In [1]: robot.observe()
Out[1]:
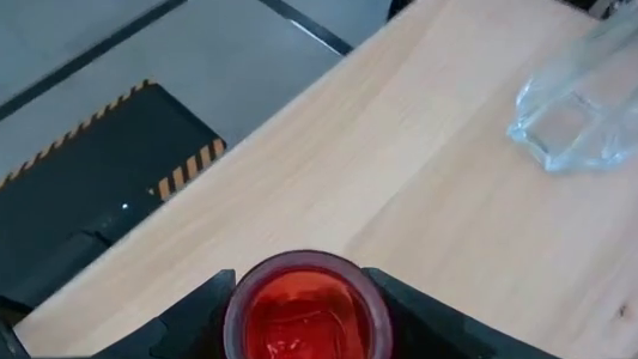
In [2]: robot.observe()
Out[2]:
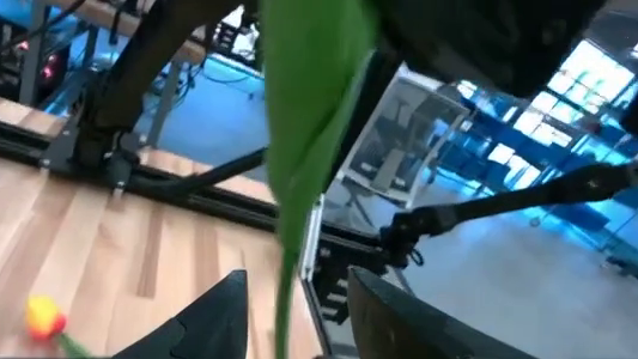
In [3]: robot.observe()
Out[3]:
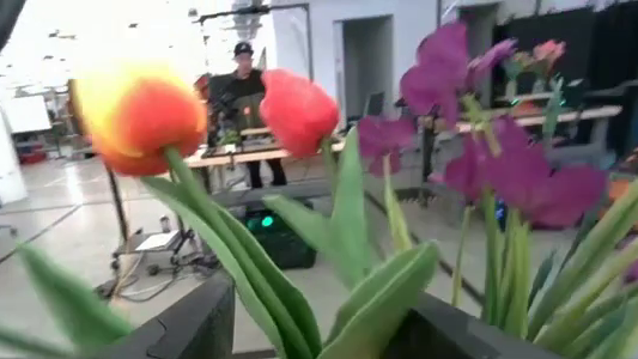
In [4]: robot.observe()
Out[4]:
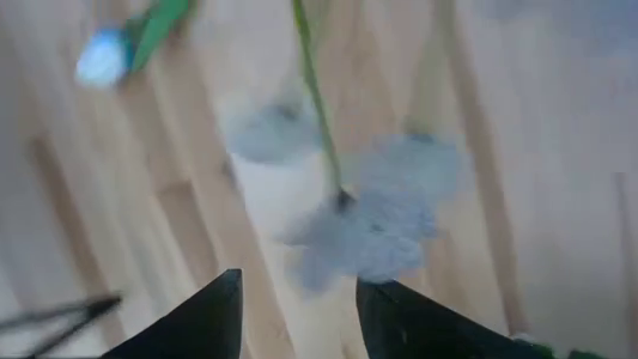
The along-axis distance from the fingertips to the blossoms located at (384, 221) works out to 0.195 m.
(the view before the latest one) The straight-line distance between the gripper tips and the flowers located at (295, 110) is 0.104 m.
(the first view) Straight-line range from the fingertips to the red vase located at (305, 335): 0.026 m.
